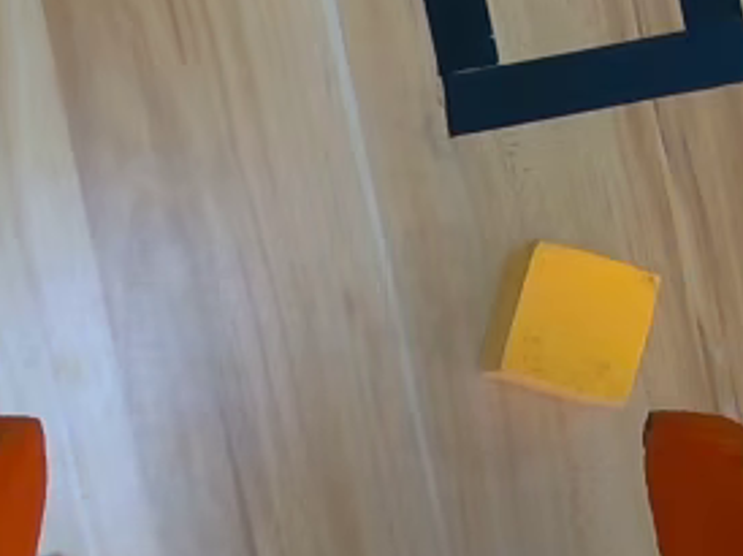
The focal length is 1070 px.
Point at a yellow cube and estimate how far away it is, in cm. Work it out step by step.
Position in the image: (576, 321)
Opposite edges: (551, 393), (592, 252)
Apparent span = sqrt((592 - 551)**2 + (393 - 252)**2) = 147 px
Physical span ~ 4.2 cm
Distance from the camera = focal length * physical span / apparent span = 1070 * 4.2 / 147 = 30.6 cm
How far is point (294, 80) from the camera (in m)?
0.341
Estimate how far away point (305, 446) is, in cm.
34.4
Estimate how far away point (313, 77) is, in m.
0.342
